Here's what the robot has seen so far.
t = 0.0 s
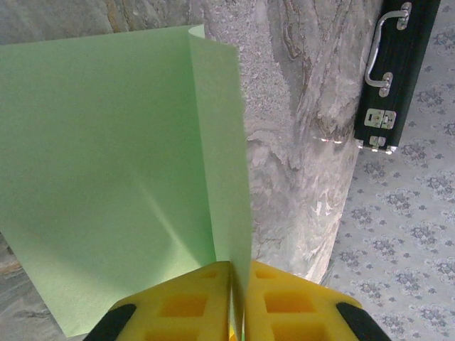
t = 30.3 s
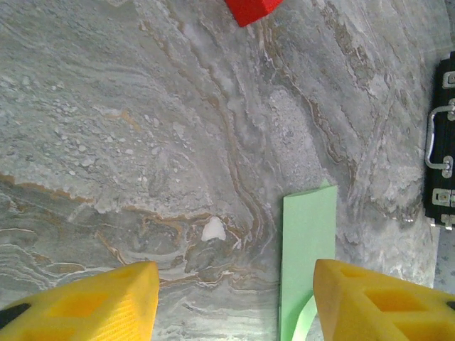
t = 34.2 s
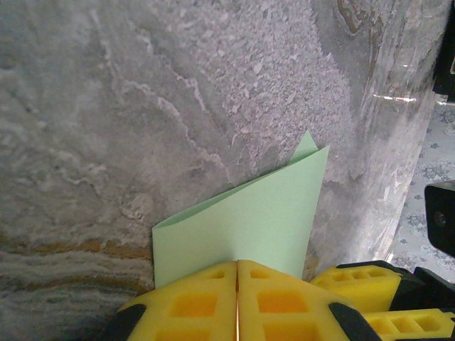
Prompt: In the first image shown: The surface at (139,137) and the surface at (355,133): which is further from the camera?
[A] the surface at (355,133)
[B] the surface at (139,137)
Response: A

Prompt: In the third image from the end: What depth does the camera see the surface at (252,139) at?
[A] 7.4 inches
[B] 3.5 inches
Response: A

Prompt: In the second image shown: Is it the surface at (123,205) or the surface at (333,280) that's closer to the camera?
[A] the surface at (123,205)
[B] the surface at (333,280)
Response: B

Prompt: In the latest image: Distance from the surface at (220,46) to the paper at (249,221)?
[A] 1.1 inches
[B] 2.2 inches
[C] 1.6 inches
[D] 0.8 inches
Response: B

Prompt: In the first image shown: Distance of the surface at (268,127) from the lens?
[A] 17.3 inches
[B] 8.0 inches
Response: B

